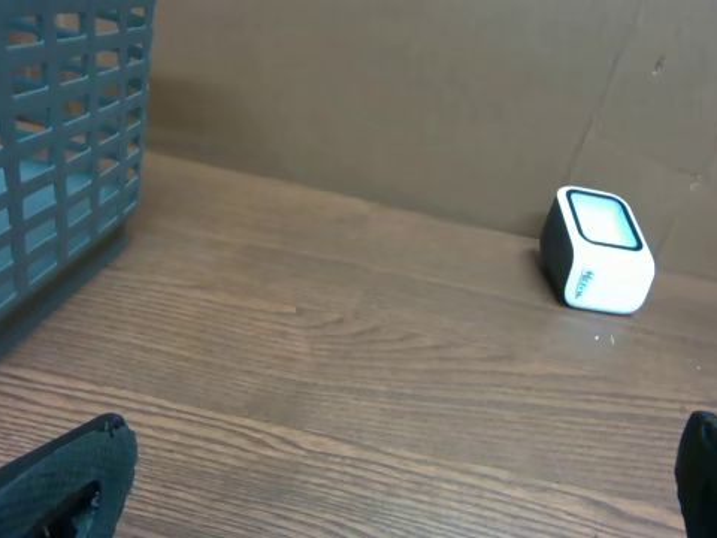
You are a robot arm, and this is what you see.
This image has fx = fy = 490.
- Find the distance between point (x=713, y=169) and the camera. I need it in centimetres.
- Looks like 53.3 cm.
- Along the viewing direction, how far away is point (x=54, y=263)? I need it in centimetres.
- Depth: 32.2 cm.
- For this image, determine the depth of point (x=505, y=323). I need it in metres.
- Its depth is about 0.429 m.
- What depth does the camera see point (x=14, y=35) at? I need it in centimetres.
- 25.9 cm, roughly.
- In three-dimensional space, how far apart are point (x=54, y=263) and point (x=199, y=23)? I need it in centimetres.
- Close to 37.7 cm.
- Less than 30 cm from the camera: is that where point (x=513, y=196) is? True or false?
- False
